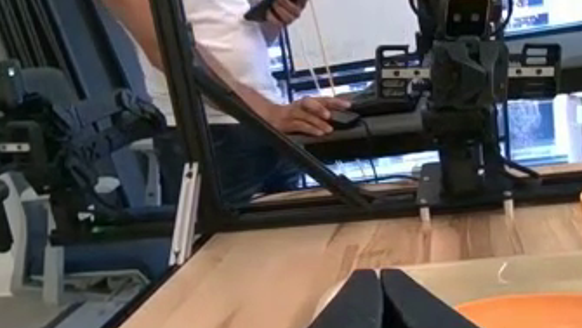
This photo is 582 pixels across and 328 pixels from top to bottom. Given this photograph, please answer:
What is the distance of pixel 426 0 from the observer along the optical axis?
0.623m

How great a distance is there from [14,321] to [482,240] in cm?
234.1

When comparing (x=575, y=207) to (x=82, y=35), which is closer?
(x=575, y=207)

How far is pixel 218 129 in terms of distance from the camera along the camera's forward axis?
2.761 feet

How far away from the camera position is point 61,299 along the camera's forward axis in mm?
1659

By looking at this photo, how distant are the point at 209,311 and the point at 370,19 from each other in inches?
113.91

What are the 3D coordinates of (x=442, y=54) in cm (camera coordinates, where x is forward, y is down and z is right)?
(54.6, -10.6, 14.7)

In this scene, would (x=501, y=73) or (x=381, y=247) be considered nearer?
(x=501, y=73)

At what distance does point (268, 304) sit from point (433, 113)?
31.9cm

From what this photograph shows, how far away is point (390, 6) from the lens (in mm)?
3203

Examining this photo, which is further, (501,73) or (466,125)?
(466,125)

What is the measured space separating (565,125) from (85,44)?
2.504 m

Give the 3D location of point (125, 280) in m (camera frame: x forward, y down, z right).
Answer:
(1.678, 0.345, -0.484)

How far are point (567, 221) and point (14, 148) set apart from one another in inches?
28.84

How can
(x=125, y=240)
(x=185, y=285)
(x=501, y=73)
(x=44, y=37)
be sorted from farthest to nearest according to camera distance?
(x=44, y=37), (x=125, y=240), (x=185, y=285), (x=501, y=73)

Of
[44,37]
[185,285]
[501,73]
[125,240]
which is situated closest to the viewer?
[501,73]

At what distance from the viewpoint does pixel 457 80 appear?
0.539m

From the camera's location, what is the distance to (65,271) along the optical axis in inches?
66.68

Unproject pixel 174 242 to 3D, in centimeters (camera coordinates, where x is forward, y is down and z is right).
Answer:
(75.4, 10.5, -15.3)

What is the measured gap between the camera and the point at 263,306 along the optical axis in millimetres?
567

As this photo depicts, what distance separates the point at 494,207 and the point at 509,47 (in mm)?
229

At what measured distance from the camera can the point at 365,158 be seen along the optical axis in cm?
107.5

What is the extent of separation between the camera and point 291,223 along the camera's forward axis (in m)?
0.794
